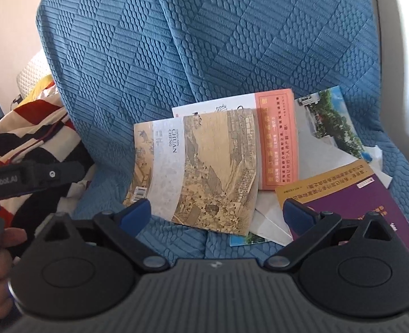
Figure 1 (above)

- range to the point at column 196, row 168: 344 millimetres
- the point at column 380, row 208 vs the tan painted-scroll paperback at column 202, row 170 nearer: the point at column 380, row 208
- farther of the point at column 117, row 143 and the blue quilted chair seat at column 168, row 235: the point at column 117, row 143
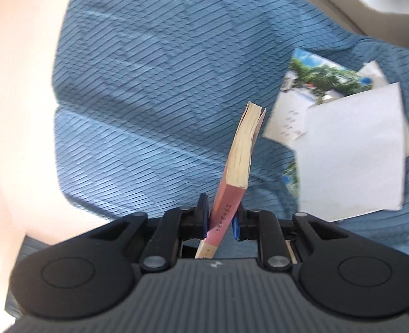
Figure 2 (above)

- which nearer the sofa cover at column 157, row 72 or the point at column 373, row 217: the point at column 373, row 217
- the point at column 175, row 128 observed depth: 367 millimetres
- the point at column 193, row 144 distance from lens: 381 millimetres
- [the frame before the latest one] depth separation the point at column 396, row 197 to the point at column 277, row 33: 58 millimetres
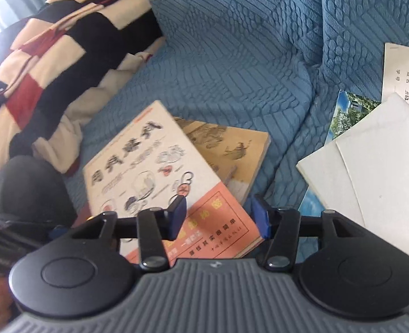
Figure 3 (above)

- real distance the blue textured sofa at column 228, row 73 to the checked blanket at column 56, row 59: 361 millimetres
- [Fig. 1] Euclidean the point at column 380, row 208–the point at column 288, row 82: 246 millimetres
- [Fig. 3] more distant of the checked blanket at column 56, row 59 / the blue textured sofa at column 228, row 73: the checked blanket
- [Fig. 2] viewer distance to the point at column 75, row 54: 291 millimetres
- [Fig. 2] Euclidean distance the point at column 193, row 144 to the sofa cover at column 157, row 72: 142 millimetres
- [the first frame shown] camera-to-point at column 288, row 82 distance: 318 millimetres
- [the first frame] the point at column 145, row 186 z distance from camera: 406 millimetres
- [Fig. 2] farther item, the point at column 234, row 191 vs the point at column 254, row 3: the point at column 254, row 3
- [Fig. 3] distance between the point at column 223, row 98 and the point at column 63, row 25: 440 millimetres
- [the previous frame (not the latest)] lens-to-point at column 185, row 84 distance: 326 millimetres
